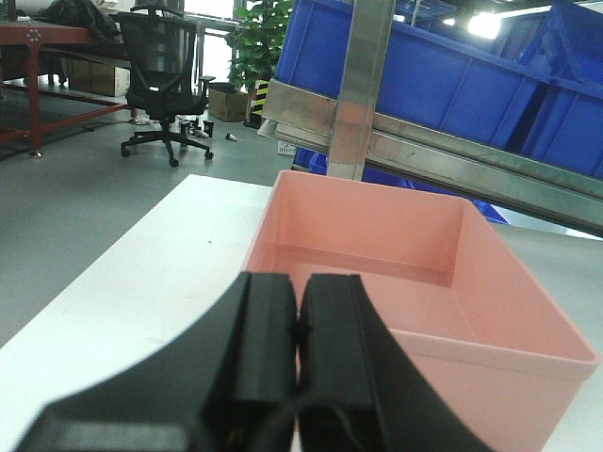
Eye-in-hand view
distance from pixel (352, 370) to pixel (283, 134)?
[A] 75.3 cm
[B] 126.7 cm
A

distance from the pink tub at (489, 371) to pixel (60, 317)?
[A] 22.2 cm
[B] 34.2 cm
B

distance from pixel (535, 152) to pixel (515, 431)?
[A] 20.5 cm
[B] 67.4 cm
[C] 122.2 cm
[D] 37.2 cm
B

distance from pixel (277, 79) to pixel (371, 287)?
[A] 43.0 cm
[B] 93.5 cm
A

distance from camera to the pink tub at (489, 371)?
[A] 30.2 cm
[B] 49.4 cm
A

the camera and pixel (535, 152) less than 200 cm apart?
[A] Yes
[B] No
A

